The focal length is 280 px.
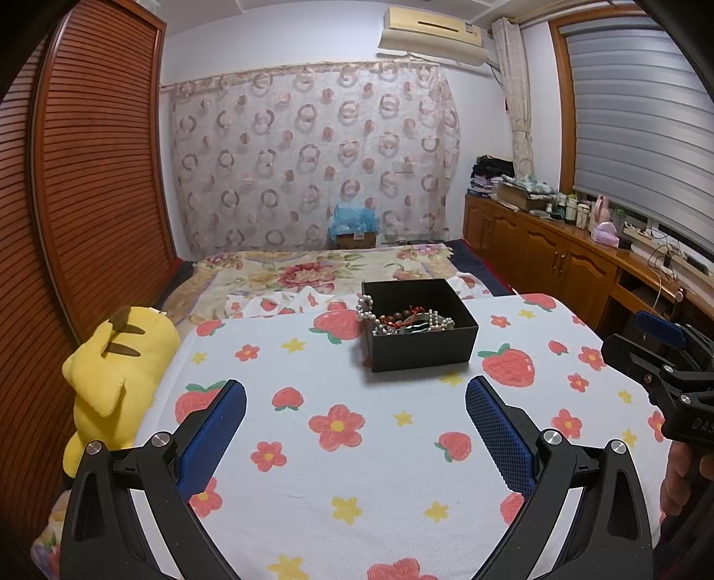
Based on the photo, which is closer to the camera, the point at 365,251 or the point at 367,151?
the point at 365,251

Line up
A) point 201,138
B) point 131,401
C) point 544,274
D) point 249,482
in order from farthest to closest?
point 201,138
point 544,274
point 131,401
point 249,482

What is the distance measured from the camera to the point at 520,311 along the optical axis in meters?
0.420

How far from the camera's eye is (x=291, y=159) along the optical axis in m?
1.819

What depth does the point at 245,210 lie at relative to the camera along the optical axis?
1940 millimetres

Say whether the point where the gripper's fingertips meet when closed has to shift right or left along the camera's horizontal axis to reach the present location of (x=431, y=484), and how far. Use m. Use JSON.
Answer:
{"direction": "right", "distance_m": 0.066}

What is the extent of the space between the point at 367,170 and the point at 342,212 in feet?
1.272

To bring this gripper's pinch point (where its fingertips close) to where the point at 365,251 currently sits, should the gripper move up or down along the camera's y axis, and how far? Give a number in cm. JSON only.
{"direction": "up", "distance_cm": 31.2}

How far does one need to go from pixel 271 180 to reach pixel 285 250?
0.584m

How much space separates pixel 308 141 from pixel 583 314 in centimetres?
211.8

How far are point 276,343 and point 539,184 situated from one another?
1.950 m

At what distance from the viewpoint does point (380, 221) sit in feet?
7.038

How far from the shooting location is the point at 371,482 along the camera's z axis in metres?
0.203

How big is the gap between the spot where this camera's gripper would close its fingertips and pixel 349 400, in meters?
0.171

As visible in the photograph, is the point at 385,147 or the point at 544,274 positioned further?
the point at 385,147

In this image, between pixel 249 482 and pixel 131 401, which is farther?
pixel 131 401

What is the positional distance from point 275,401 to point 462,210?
2358 millimetres

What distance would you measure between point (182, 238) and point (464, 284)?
84.89 inches

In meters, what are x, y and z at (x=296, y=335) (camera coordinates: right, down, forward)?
(-0.088, 0.046, 0.389)

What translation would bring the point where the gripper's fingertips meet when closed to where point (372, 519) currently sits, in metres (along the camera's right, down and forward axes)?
(0.013, 0.139, 0.042)

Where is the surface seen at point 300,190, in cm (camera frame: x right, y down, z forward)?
(-43.1, -87.1, 195.0)

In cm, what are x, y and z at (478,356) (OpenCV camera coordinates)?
(16.0, 7.0, 33.4)

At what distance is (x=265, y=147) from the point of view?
1.735 m

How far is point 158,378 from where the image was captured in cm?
49.6

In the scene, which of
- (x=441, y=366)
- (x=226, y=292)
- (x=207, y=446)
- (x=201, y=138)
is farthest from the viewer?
(x=201, y=138)

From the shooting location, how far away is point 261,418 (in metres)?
0.264

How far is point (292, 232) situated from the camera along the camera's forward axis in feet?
6.888
